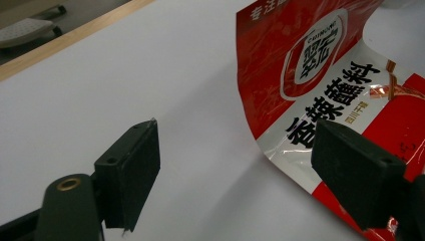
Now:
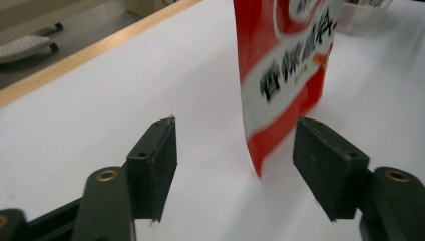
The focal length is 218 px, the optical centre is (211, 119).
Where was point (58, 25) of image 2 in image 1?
[61, 8]
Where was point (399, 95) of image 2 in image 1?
out of view
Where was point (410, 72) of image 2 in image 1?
out of view
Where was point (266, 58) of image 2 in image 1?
moved
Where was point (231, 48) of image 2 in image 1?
hidden
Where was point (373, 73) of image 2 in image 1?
[414, 50]
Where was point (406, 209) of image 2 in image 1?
on the gripper
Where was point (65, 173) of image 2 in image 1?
[55, 161]
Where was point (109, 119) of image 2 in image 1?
[106, 101]
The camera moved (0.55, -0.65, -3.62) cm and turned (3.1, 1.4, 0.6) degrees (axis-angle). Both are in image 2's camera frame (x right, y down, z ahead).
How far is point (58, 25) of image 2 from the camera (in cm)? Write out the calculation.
Same point in image 1: (61, 8)
Lens distortion: small
Corrected for the turn = (61, 8) rotated by (-3.1, -1.4, -0.6) degrees = (56, 22)
Disparity in y = 22 - 25 = -3 px, too small to triangulate
Estimated depth ≈ 172.0 cm
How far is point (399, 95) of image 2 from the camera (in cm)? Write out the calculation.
Same point in image 1: out of view, so can't triangulate
Estimated depth ≈ 26.8 cm
